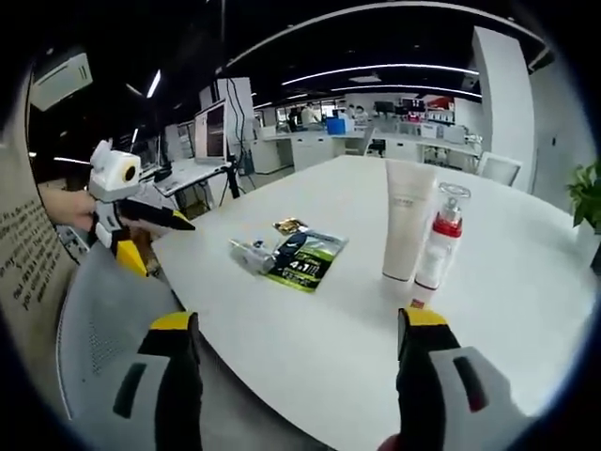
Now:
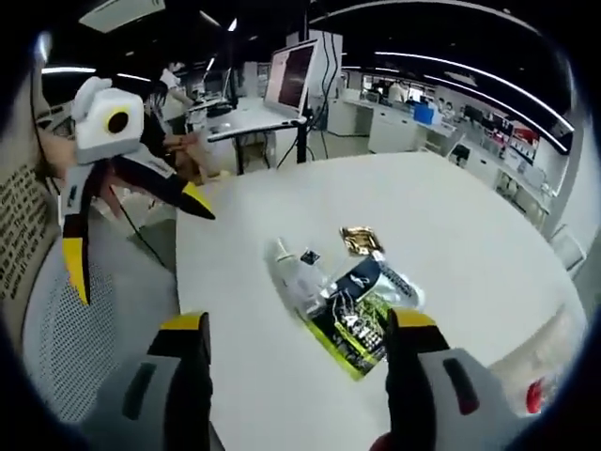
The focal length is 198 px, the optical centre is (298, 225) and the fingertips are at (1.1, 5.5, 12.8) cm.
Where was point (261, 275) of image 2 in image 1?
[226, 262]
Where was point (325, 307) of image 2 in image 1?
[274, 261]
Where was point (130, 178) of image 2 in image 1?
[132, 215]
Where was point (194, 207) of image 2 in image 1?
[182, 224]
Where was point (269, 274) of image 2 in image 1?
[232, 260]
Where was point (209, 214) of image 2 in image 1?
[191, 226]
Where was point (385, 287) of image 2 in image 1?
[312, 241]
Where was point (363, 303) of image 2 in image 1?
[300, 254]
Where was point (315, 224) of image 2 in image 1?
[256, 227]
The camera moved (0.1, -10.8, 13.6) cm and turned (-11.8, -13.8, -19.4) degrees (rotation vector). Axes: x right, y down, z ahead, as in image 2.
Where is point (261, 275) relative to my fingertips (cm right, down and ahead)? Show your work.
Same point in image 1: (226, 262)
Lens distortion: small
With the camera's turn undone = (226, 262) rotated by (11.8, 13.8, 19.4) degrees = (275, 204)
Disparity in y = 204 − 275 = -71 px
Pixels from centre = 204 − 225 = -21 px
Depth = (focal length × move down − pixels from centre × move ahead) ÷ disparity = (198 × (-10.8) − (-21) × 13.6) ÷ (-71) = (-2138.4 − (-285.6)) ÷ (-71) = -1852.8 ÷ (-71) = 26.1 cm
Right of the camera ≈ -5.0 cm
Down from the camera ≈ 6.9 cm
From the fingertips = (right, down, depth) − fingertips = (-5.0, 6.9, 26.1) − (1.1, 5.5, 12.8) = (-6.1, 1.4, 13.3) cm
Would closing now pinch that exact spot? no
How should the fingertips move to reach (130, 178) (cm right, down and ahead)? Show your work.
Same point in image 1: (132, 215)
Lens distortion: too large to triangulate
Depth ≈ 15.5 cm
Right of the camera ≈ -18.4 cm
Down from the camera ≈ -5.2 cm
From the fingertips = (right, down, depth) − fingertips = (-18.4, -5.2, 15.5) − (1.1, 5.5, 12.8) = (-19.5, -10.7, 2.7) cm
Would closing now pinch that exact spot? no
